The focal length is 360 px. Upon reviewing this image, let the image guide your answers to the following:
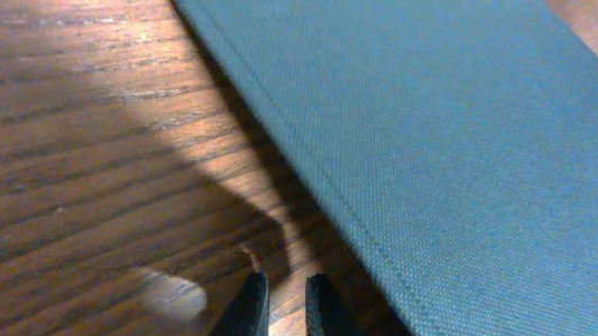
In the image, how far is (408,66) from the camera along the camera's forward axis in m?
0.117

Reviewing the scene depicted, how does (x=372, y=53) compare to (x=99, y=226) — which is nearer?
(x=99, y=226)

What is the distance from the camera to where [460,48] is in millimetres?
135

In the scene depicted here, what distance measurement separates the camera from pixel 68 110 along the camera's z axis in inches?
2.96

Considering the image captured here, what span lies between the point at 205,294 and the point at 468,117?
0.096 m

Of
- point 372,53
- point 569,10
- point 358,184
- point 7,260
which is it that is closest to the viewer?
point 7,260

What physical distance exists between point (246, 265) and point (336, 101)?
52 mm

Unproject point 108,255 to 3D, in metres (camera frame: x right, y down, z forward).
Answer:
(-0.042, 0.019, 0.079)

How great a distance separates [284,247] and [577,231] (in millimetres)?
90

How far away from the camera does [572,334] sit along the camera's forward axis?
91 mm

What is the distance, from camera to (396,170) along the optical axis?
96 mm

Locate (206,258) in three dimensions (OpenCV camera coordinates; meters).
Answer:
(-0.024, 0.023, 0.093)

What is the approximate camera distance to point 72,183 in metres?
0.075

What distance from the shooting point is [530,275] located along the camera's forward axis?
9.5 centimetres

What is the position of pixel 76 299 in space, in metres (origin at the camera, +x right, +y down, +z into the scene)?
(-0.047, 0.028, 0.074)

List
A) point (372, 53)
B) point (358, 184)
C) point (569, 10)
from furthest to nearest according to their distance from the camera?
1. point (569, 10)
2. point (372, 53)
3. point (358, 184)

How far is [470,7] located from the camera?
153 mm

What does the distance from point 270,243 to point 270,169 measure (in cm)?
2.1

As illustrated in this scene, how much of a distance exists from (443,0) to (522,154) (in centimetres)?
7.0

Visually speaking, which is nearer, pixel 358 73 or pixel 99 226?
pixel 99 226

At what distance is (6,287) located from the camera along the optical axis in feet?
0.219

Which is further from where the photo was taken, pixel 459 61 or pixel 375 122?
pixel 459 61
